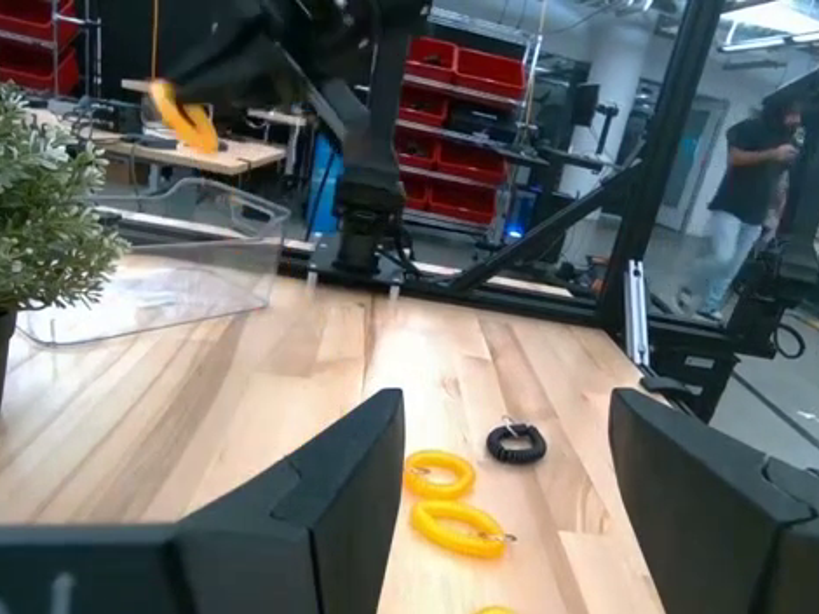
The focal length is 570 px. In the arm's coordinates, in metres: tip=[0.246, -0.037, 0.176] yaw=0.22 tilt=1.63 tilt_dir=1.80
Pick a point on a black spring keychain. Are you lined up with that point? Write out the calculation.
Black spring keychain: pixel (514, 429)
Spot straight below the gripper: below the picture
Error right in the picture ≈ 0.078 m
Error up in the picture ≈ 0.333 m
Picture right, in the arm's axes = (cos(yaw), sin(yaw)) = (cos(0.22), sin(0.22)) = (0.976, 0.218)
Picture up, in the arm's axes = (-sin(yaw), cos(yaw)) = (-0.218, 0.976)
Move = error right · picture right + error up · picture up = 0.078 · (0.976, 0.218) + 0.333 · (-0.218, 0.976) = (0.004, 0.342) m
Target = tip + move = (0.246, -0.037) + (0.004, 0.342) = (0.250, 0.305) m
Length of the move = √(0.004² + 0.342²) = 0.342 m
Lined up (within 0.02 m)? 0.342 ≥ 0.02, so no
